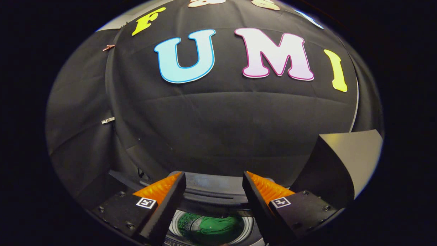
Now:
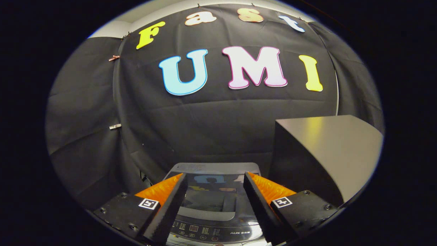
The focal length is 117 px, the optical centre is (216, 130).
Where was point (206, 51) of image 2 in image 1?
[213, 31]
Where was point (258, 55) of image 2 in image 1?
[280, 41]
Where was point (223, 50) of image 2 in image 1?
[236, 31]
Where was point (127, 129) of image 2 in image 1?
[121, 122]
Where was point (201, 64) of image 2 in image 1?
[206, 46]
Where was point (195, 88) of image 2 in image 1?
[198, 74]
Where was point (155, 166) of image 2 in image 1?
[153, 162]
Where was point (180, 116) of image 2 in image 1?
[179, 110]
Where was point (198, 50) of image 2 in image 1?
[204, 30]
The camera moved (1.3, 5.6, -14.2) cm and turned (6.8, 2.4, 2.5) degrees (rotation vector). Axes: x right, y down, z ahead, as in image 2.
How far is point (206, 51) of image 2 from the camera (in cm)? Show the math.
In image 1: (213, 31)
Lens distortion: too large to triangulate
Depth by eye ≈ 54.1 cm
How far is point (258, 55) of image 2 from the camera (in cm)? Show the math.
In image 1: (280, 41)
Lens distortion: too large to triangulate
Depth by eye ≈ 50.7 cm
